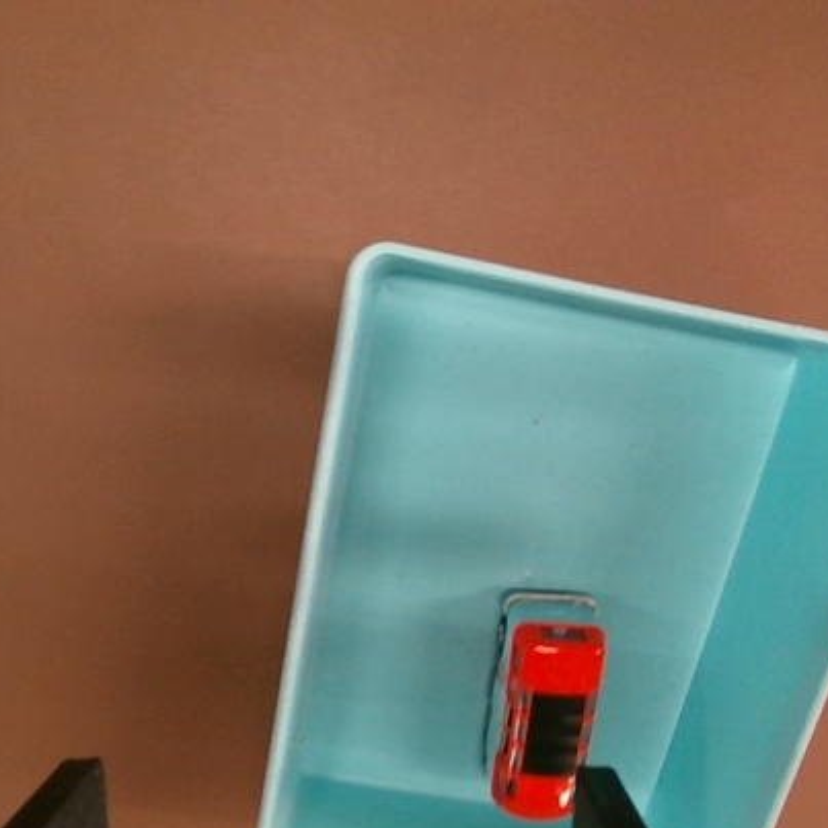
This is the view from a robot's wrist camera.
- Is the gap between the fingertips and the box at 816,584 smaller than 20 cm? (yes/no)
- No
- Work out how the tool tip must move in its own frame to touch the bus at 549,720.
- Right 8.9 cm, down 8.2 cm, forward 23.2 cm
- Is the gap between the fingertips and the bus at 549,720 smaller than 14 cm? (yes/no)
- No
